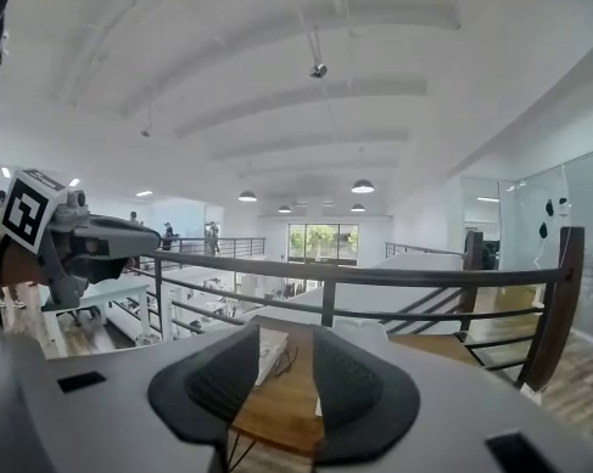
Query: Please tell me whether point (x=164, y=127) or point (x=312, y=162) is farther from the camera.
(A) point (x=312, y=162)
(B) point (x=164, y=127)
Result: A
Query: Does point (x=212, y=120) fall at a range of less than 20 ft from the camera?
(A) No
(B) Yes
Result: B
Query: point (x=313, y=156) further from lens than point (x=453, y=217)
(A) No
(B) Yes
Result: B
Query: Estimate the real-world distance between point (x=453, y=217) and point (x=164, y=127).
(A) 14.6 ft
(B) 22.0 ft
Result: B
